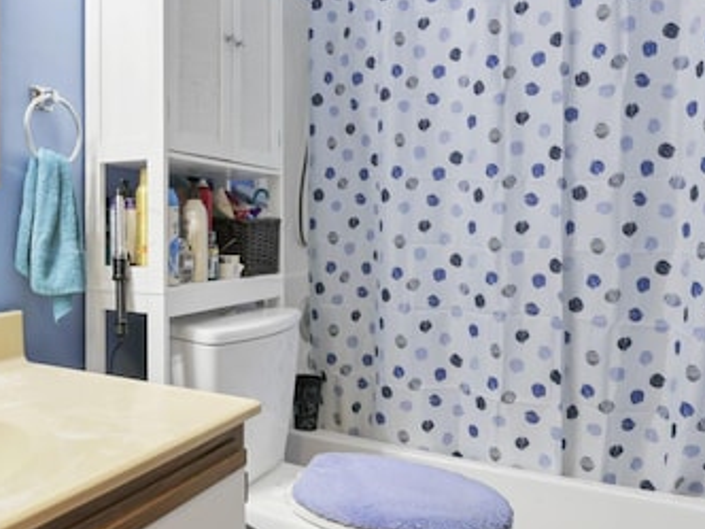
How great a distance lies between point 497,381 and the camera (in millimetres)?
2047

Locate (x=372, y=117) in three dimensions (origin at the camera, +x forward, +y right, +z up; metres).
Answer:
(2.15, 0.06, 0.50)

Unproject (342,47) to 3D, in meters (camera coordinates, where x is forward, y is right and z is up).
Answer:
(2.17, -0.04, 0.75)

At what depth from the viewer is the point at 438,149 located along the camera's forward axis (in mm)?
2074

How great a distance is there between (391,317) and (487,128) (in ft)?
2.18

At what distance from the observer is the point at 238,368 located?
148 cm

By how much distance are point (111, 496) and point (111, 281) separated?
2.32 ft

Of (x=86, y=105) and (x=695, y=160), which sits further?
(x=695, y=160)

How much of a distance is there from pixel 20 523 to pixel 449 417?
1.68 metres

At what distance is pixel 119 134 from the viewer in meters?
1.32

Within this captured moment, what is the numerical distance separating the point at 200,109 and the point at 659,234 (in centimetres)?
132

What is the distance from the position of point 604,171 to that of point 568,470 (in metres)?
0.87

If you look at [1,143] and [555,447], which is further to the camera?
[555,447]

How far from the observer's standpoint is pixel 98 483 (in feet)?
2.18

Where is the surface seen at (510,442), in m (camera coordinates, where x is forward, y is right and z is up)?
(2.05, 0.45, -0.53)

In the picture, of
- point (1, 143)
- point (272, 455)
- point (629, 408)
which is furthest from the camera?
point (629, 408)

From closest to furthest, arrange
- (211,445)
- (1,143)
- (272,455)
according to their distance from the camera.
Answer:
(211,445) → (1,143) → (272,455)

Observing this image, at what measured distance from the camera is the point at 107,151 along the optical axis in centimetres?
134

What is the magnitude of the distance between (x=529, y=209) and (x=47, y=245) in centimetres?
139

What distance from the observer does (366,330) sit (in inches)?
87.3

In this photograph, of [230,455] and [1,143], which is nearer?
[230,455]

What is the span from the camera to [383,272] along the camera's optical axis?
7.04 ft

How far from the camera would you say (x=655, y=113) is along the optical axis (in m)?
1.93
